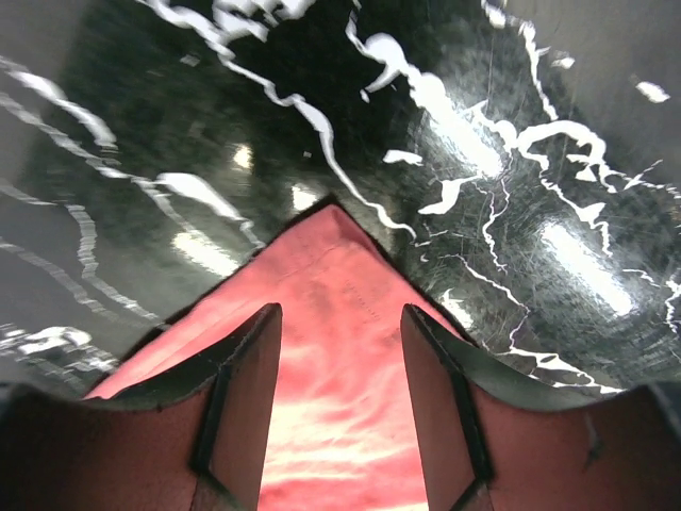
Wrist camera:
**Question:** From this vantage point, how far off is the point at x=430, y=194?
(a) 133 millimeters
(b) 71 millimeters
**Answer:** a

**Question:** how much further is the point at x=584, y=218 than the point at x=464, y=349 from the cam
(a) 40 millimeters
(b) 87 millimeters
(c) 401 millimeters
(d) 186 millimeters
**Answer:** a

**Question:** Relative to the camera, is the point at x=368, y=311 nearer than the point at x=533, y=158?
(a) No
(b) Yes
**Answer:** a

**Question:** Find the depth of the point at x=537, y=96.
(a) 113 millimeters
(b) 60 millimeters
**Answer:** a

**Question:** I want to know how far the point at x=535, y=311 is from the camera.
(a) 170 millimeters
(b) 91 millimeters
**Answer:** a

